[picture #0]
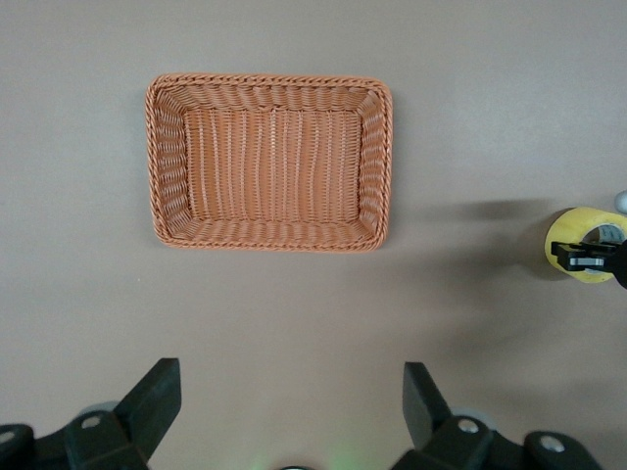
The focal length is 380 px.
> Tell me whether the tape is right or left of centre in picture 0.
Right
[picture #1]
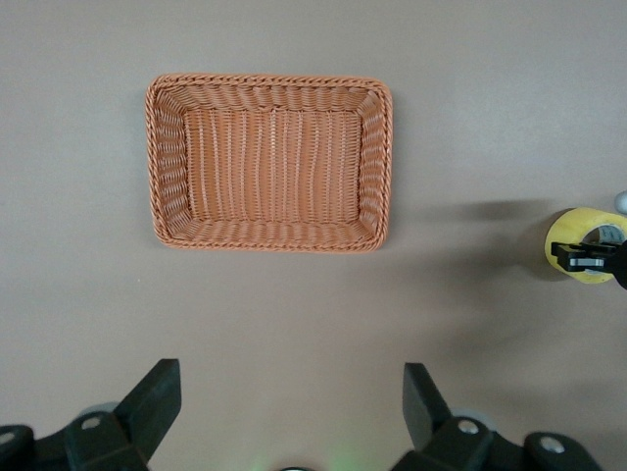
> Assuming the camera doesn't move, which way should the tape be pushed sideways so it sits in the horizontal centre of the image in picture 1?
Left
